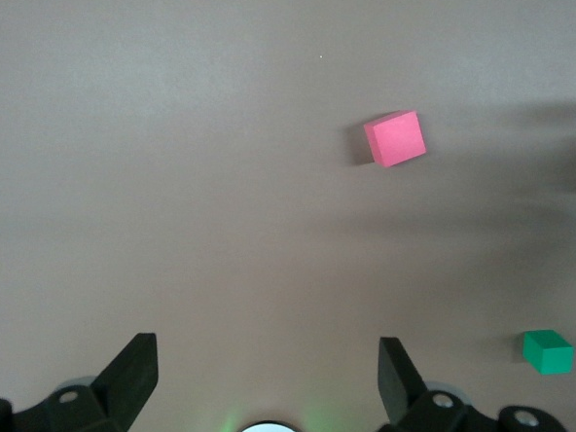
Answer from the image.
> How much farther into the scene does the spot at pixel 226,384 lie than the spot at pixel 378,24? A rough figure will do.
The spot at pixel 226,384 is farther by 16 cm.
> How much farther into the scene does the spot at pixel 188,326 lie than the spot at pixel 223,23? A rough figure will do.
The spot at pixel 188,326 is farther by 13 cm.
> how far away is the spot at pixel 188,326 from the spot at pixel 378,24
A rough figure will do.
Somewhere around 56 cm.
